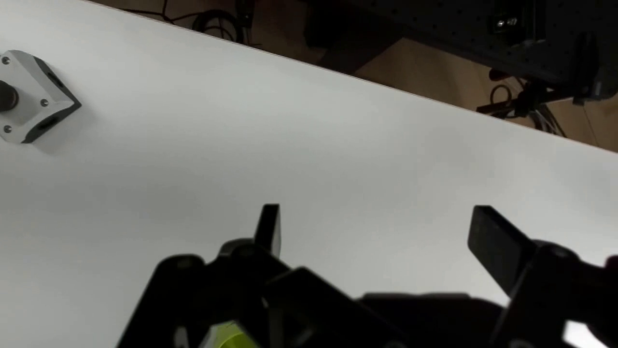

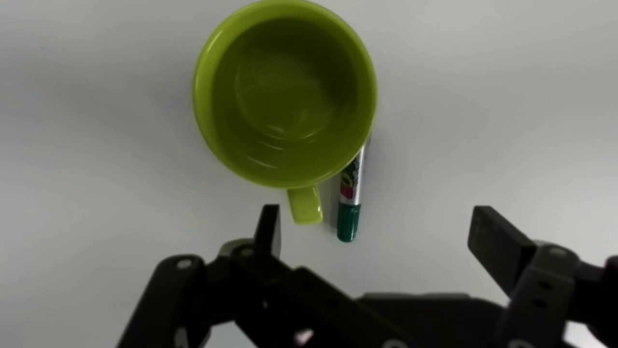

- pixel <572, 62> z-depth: 259 mm
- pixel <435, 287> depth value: 310 mm
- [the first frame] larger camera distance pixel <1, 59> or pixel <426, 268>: pixel <426, 268>
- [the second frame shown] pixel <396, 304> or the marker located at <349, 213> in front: pixel <396, 304>
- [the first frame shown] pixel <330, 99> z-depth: 510 mm
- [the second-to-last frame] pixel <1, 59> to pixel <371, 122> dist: 451 mm
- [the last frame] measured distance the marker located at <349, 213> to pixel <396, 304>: 171 mm
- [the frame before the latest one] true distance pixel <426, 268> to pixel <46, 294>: 536 mm
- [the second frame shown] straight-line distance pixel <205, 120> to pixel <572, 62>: 264 mm
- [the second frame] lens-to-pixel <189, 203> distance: 277 mm
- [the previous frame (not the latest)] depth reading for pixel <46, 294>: 465 mm
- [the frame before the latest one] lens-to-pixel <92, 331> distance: 478 mm
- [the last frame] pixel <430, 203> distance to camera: 285 mm
